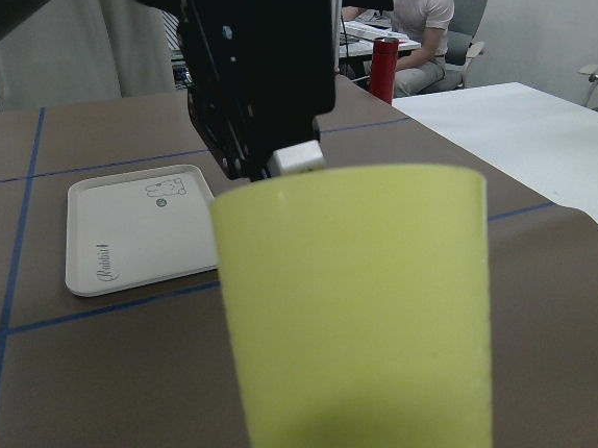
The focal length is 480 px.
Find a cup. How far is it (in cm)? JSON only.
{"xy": [353, 268], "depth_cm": 13.6}
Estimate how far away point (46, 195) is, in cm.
81.3
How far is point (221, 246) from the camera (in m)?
0.160
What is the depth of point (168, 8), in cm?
24.4
